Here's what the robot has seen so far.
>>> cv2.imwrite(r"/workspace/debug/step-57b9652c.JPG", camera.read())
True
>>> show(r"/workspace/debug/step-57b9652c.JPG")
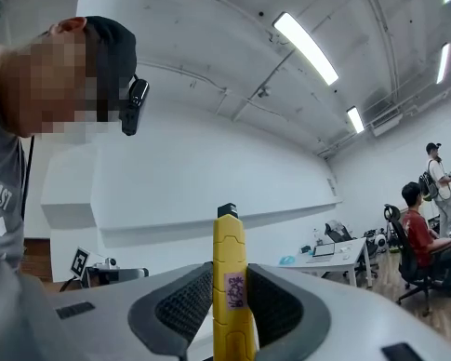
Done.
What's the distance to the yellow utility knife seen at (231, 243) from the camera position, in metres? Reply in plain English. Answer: I'd estimate 0.11m.
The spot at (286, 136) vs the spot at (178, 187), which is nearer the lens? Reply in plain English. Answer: The closer one is the spot at (178, 187).
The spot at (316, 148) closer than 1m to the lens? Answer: No.
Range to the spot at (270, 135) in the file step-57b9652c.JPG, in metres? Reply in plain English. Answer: I'd estimate 2.68m.
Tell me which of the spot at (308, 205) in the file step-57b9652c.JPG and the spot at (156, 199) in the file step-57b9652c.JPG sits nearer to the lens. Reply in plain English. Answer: The closer one is the spot at (156, 199) in the file step-57b9652c.JPG.
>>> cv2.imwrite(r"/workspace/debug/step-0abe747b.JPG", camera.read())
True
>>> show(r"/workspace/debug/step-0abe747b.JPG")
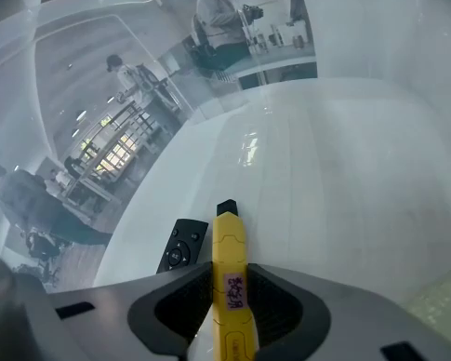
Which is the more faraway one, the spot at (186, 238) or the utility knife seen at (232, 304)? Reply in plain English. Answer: The spot at (186, 238), by depth.
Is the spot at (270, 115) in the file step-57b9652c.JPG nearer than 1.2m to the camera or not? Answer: No.
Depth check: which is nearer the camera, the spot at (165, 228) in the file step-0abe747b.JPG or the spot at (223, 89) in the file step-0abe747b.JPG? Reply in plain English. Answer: The spot at (165, 228) in the file step-0abe747b.JPG, it seems.
